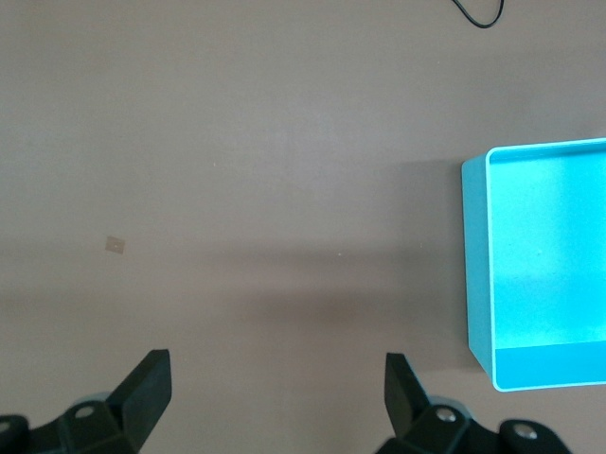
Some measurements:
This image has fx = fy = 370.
I want to know how far the spot at pixel [57, 411] is from the teal bin at [477, 266]. Answer in a sentence.

The teal bin at [477, 266] lies at a distance from the spot at pixel [57, 411] of about 28.1in.

Compared with the spot at pixel [26, 323], is the teal bin at [477, 266] farther from the camera? Yes or no?

no

Check whether the distance from the camera to the spot at pixel [71, 378] exceeds 57in. Yes or no?

no

